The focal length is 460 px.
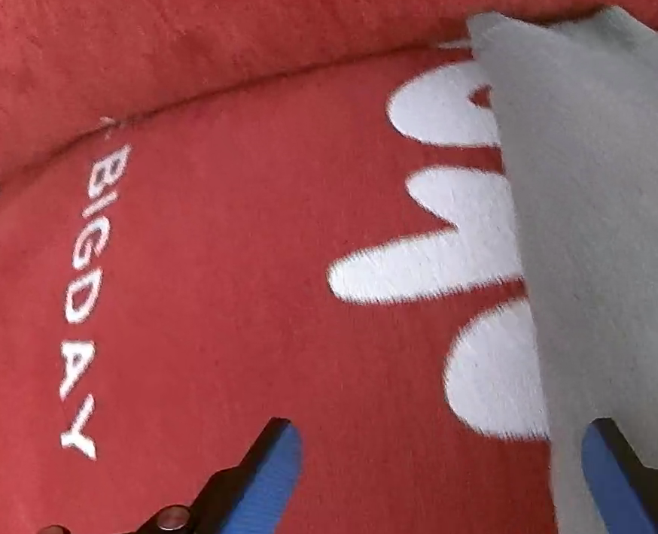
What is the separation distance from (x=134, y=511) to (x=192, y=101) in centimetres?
23.0

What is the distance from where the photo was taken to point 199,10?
216 millimetres

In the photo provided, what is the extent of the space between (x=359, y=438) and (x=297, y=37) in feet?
0.688

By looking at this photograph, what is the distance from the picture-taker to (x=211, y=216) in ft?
0.744

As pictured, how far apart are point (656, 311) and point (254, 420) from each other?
148mm

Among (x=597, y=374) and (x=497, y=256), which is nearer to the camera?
(x=597, y=374)

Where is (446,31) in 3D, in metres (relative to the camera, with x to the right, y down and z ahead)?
(0.060, -0.135, 0.235)

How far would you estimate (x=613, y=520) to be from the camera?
0.242ft

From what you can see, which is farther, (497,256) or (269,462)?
(497,256)

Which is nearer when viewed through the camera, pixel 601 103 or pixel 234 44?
pixel 601 103

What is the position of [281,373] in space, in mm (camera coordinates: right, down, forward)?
(-19, 40, 177)

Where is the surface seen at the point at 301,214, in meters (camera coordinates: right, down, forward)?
(-0.013, -0.023, 0.207)

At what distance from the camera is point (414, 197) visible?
0.631 ft

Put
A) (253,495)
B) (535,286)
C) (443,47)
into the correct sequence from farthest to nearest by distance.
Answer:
(443,47) > (535,286) > (253,495)

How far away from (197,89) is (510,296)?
232mm

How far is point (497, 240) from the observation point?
17.1 centimetres

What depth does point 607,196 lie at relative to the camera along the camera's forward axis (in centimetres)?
13.9

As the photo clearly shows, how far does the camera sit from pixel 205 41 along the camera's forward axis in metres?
0.240

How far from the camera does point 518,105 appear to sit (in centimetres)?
16.9

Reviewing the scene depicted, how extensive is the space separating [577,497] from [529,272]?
0.078 metres

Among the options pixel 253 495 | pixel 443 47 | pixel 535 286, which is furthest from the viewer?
pixel 443 47

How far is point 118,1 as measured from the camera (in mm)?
199
